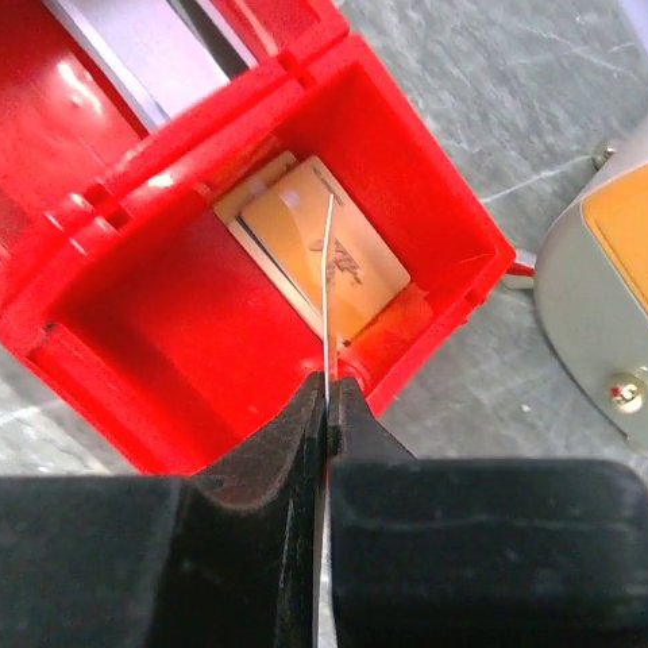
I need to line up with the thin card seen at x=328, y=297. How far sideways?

left 10 millimeters

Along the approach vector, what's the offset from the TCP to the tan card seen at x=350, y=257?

about 124 millimeters

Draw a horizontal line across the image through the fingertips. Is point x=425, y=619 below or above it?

below

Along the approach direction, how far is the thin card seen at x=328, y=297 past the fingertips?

about 103 millimeters

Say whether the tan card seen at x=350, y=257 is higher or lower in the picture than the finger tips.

higher

